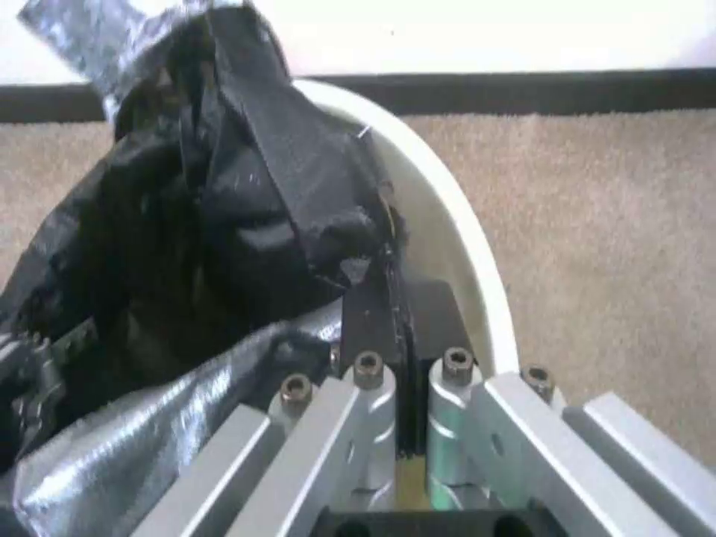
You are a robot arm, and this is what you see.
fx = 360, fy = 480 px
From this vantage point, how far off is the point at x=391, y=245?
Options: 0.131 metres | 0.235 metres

0.131 metres

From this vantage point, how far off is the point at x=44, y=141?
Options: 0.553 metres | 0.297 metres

0.553 metres

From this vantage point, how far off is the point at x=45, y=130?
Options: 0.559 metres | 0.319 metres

0.559 metres

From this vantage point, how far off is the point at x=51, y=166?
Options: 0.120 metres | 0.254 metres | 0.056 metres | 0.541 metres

0.541 metres

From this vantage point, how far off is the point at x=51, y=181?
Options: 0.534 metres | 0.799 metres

0.534 metres

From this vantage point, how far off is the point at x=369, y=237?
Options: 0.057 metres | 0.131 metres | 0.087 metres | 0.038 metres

0.131 metres

